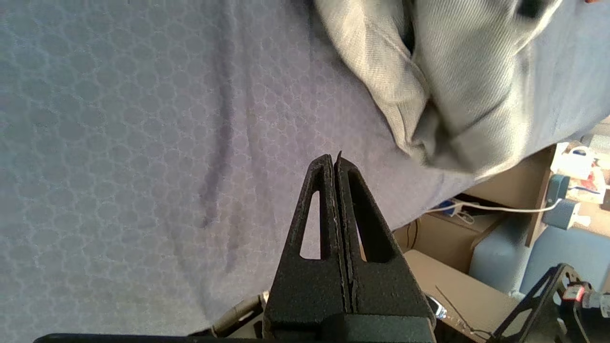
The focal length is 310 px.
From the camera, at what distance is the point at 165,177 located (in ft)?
0.468

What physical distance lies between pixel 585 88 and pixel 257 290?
32.58 inches

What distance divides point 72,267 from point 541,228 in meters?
1.475

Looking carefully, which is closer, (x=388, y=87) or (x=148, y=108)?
(x=148, y=108)

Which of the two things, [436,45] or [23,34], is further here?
[436,45]

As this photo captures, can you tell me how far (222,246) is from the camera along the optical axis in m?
0.178

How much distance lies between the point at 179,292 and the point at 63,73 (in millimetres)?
116

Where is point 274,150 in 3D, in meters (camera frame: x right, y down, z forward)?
(-0.017, -0.014, 0.183)

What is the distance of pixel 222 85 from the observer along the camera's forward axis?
15.0 cm

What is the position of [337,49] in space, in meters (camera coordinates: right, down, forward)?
(0.019, -0.074, 0.183)

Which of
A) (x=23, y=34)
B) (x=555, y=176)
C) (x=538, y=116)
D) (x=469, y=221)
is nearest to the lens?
(x=23, y=34)

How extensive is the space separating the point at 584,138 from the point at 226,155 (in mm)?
1458

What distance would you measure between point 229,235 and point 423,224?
140.0cm

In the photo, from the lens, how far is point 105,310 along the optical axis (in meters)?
0.140

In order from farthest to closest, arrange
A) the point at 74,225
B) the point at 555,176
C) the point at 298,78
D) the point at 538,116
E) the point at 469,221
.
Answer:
the point at 469,221 > the point at 555,176 > the point at 538,116 > the point at 298,78 > the point at 74,225

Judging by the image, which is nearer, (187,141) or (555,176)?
(187,141)

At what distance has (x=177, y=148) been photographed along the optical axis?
5.63 inches

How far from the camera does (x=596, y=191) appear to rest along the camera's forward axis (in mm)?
1108

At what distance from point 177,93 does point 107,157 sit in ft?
0.128

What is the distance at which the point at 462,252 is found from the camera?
1.333 metres

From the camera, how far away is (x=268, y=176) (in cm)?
18.5

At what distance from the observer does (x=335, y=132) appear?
213 millimetres

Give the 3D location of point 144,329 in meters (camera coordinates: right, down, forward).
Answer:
(-0.082, 0.079, 0.158)
